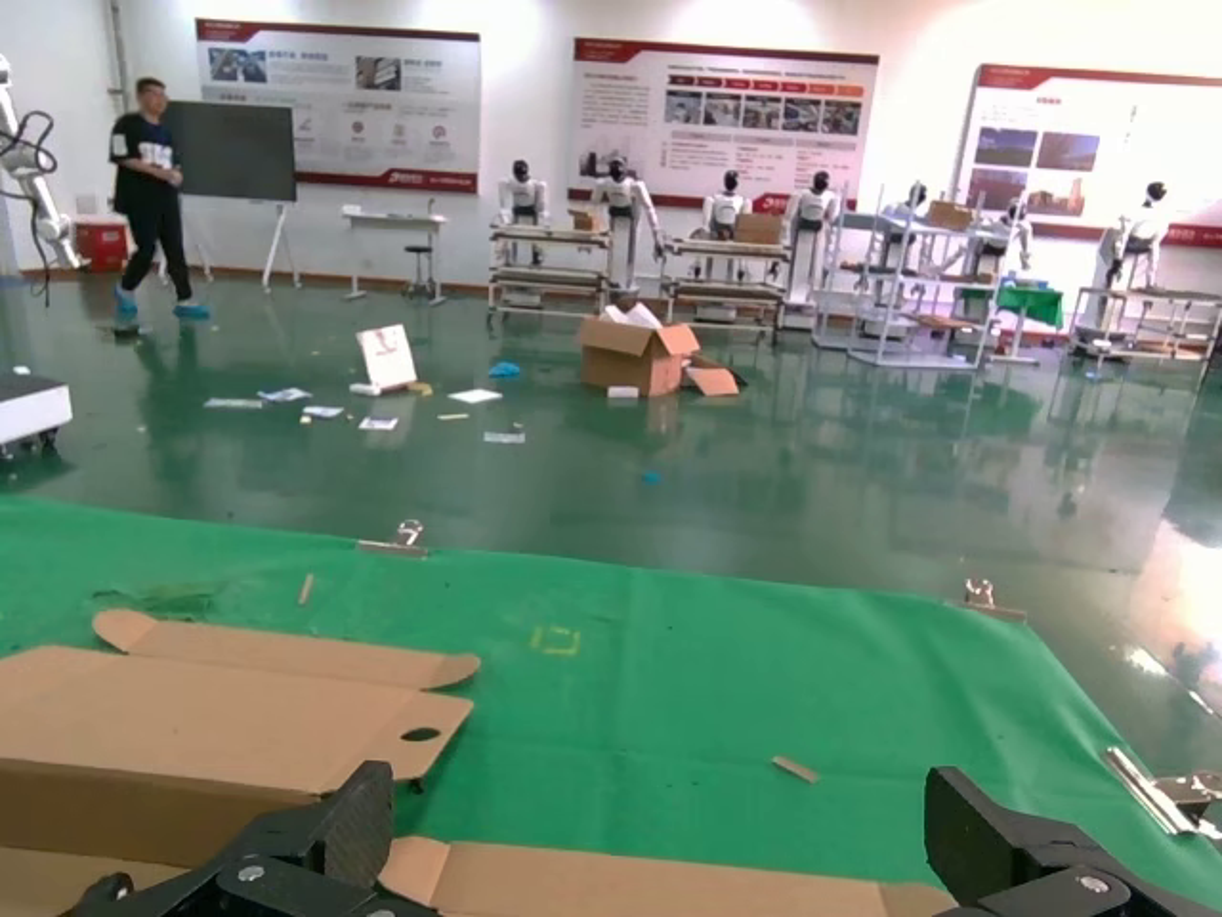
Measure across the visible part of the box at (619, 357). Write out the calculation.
Real span ≈ 57.4 cm
Endpoints: (583, 354), (680, 362)
Span in the image = √((680 - 583)² + (362 - 354)²) = 97 px
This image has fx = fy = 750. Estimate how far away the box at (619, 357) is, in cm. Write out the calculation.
Depth = focal length · real span / span in the image = 750 · 57.4 / 97 = 443.8 cm
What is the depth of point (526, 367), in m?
4.81
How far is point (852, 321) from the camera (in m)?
5.58
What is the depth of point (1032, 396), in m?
4.77
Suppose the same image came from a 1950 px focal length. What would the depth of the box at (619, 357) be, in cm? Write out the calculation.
Depth = focal length · real span / span in the image = 1950 · 57.4 / 97 = 1153.9 cm
